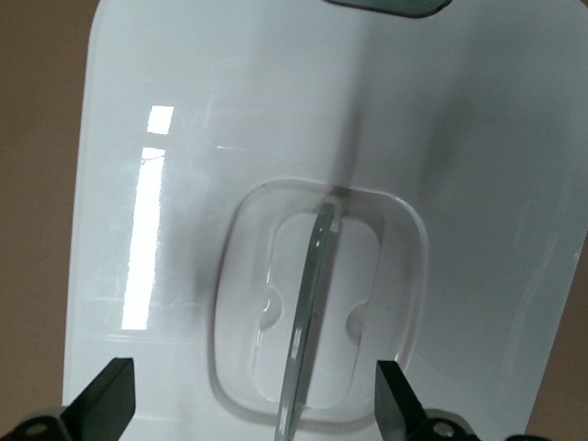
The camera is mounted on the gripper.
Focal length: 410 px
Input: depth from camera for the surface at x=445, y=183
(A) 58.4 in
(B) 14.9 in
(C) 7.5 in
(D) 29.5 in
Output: C
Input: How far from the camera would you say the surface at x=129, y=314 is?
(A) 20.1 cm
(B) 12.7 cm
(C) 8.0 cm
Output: A
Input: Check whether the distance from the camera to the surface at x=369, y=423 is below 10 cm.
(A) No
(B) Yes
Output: A
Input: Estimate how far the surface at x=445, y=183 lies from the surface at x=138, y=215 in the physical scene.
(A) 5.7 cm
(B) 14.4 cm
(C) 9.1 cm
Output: B
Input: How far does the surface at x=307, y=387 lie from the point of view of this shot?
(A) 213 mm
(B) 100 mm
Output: A
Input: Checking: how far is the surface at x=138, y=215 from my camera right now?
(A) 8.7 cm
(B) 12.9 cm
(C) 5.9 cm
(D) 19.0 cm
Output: D
